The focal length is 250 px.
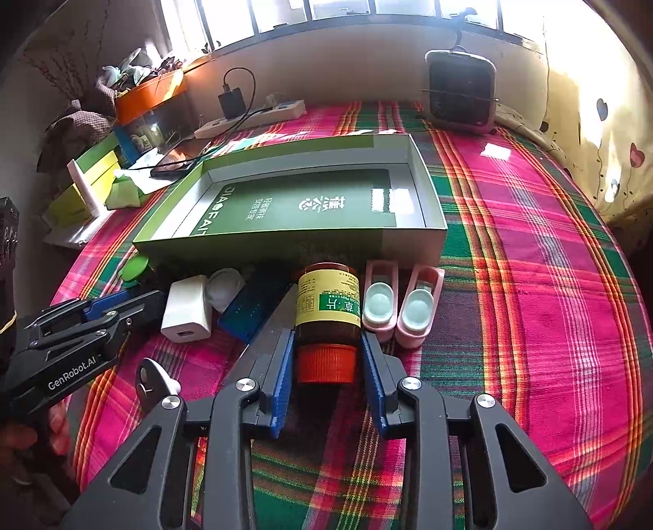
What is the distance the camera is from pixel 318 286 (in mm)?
115

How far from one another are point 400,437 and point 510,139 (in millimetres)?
459

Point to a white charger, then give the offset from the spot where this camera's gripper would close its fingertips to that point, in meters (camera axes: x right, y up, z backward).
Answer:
(188, 310), offset (-0.086, 0.013, -0.010)

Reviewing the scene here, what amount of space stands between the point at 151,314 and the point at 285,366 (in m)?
0.122

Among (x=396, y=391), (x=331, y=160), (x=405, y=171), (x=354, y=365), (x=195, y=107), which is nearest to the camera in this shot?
(x=396, y=391)

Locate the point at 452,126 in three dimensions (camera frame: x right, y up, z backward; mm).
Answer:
(198, 228, -303)

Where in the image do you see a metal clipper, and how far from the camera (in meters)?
[150, 383], 0.109 meters

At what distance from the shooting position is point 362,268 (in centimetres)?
15.9

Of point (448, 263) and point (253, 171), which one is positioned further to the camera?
point (253, 171)

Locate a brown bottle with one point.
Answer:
[327,306]

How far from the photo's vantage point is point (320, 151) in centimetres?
24.3

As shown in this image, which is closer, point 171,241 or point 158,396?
point 158,396

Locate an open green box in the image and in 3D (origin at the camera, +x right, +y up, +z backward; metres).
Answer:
(286, 245), at (-0.024, 0.017, -0.153)

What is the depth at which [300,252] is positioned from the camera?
15.6 cm

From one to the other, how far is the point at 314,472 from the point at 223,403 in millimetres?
64

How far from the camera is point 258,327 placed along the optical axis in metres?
0.135

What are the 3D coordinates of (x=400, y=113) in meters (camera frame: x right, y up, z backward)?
(0.138, 0.292, -0.377)

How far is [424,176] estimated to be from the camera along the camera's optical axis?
0.571ft

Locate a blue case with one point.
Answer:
[249,310]

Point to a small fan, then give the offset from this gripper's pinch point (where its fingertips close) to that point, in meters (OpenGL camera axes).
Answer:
[459, 92], offset (0.197, 0.302, -0.127)

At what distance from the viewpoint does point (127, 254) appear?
232 mm

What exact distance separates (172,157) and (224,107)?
184 mm

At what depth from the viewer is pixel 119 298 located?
0.484 feet
